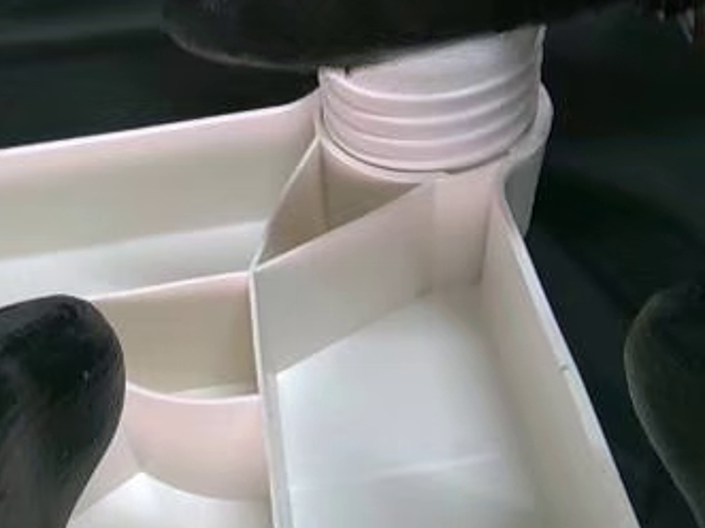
- the surface at (101, 265) camera distance: 0.24 meters
- point-to-point distance the surface at (67, 73)–the surface at (47, 186): 0.11 meters
- farther from viewpoint the surface at (67, 73) vs the surface at (593, 292): the surface at (67, 73)
- dist the surface at (101, 265) to the surface at (118, 84): 0.10 meters
